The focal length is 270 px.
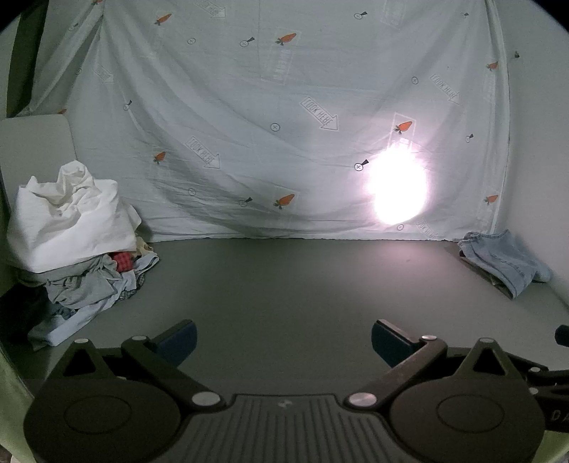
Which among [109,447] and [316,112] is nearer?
[109,447]

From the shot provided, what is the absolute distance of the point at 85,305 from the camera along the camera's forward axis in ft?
1.663

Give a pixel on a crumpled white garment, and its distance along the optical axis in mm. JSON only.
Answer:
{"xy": [68, 217], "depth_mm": 465}

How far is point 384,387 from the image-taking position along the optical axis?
0.214 feet

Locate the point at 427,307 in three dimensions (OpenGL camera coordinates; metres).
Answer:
(0.339, -0.120, -0.578)

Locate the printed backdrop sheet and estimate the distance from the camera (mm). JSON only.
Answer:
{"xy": [285, 107], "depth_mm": 730}

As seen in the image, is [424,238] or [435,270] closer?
[435,270]

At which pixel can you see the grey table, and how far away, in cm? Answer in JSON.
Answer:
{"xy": [285, 285], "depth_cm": 67.1}

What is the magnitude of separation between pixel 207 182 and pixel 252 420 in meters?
0.868

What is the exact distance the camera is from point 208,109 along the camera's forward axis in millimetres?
727

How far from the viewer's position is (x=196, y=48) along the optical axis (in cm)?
64.0

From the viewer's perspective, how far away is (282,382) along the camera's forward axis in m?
0.409

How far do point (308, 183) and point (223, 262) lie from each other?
0.362 meters

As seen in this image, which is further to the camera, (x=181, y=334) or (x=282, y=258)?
(x=282, y=258)

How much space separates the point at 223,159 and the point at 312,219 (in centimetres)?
35.5

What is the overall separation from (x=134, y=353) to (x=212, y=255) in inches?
30.00

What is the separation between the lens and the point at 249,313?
1.886ft

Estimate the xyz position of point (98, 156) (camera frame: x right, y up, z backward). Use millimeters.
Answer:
(-742, 397, -768)

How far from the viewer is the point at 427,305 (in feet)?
1.917

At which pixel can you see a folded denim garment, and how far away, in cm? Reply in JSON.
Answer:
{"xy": [505, 260], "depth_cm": 64.8}

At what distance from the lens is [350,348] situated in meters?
0.479
